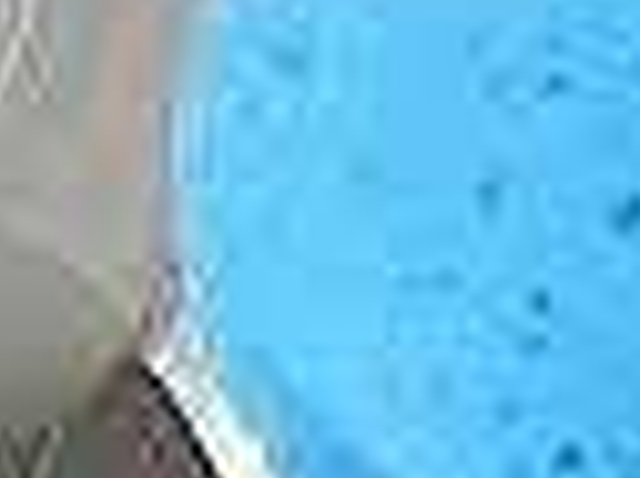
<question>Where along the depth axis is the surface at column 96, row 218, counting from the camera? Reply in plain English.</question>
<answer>Somewhere near 0.319 metres.</answer>
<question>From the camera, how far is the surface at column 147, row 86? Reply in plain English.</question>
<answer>I'd say 0.303 metres.</answer>
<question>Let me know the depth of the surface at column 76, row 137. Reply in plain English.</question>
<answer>About 0.299 metres.</answer>
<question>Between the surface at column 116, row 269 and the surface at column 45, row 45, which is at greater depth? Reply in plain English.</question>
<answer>The surface at column 116, row 269, I'd say.</answer>
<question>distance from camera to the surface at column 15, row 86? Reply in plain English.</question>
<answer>The surface at column 15, row 86 sits about 0.280 metres away.</answer>
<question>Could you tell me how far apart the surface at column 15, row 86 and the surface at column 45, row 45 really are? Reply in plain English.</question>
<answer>It comes to 0.016 metres.</answer>
